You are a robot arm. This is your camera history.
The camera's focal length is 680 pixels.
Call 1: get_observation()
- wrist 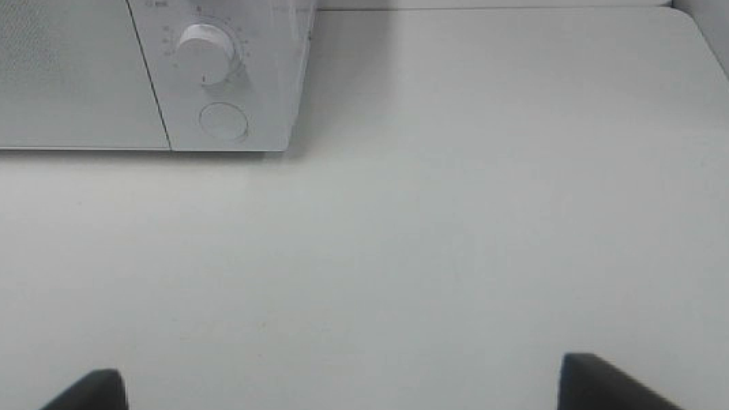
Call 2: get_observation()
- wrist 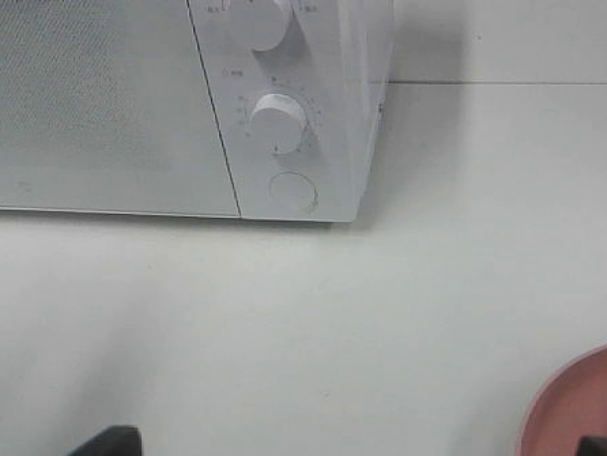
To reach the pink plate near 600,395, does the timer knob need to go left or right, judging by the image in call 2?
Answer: Right.
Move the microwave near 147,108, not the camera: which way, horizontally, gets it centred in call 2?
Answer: Right.
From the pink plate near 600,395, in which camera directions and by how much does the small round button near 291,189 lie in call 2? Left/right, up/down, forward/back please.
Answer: Left 0.192m, up 0.139m and forward 0.116m.
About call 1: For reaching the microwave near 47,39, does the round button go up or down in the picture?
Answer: Up.
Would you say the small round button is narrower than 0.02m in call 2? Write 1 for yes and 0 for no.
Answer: 0
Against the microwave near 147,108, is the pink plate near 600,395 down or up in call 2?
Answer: Down.
